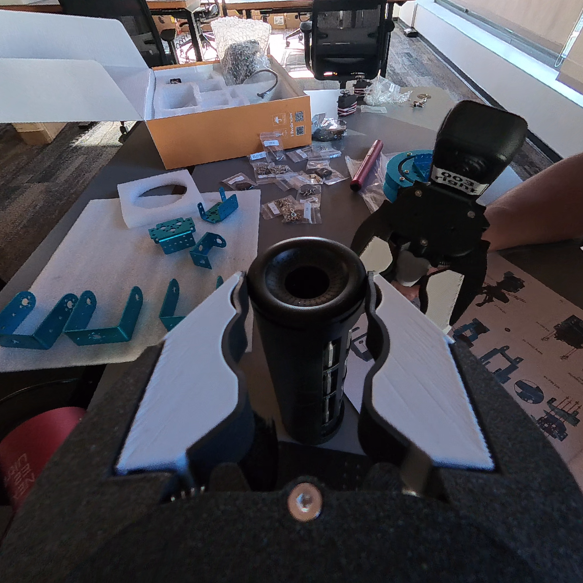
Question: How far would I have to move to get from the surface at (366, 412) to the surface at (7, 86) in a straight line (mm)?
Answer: 656 millimeters.

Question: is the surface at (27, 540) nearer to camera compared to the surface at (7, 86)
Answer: Yes.

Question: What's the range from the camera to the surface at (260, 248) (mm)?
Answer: 434 millimeters.

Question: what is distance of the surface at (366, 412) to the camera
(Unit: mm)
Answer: 71 millimeters.

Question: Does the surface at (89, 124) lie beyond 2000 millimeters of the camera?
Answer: Yes.

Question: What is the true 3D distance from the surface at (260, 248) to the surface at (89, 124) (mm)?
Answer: 3234 millimeters.

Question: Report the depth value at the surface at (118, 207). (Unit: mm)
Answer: 513 millimeters.

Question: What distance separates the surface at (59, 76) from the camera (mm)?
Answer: 473 millimeters.

